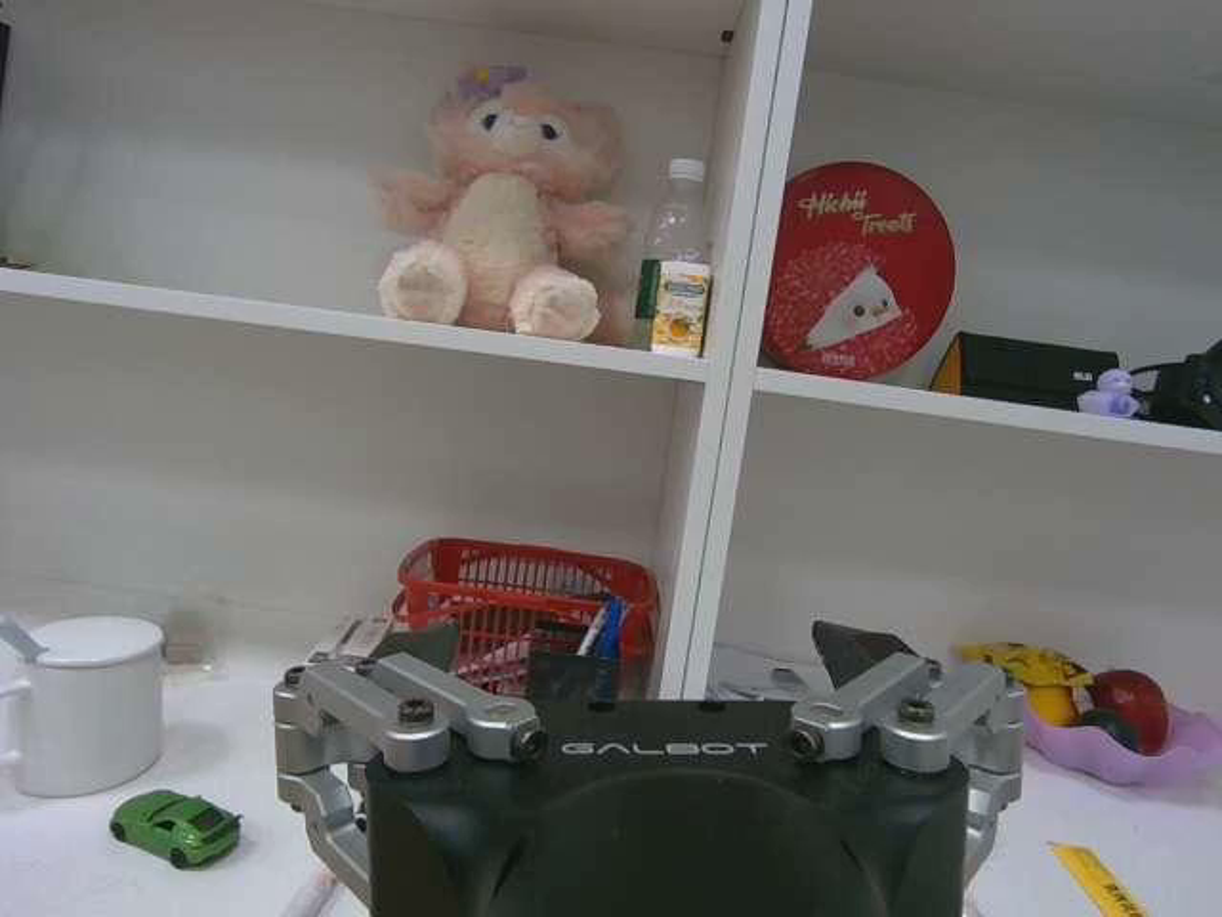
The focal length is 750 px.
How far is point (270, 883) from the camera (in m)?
0.441
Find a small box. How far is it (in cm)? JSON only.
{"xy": [982, 367], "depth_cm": 73.7}
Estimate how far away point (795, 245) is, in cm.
74.3
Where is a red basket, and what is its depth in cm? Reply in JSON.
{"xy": [541, 577], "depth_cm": 85.0}
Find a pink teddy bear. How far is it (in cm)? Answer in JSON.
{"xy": [506, 258], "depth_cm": 68.5}
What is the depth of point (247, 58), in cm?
79.0
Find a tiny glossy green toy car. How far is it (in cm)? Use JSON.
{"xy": [180, 830], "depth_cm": 44.7}
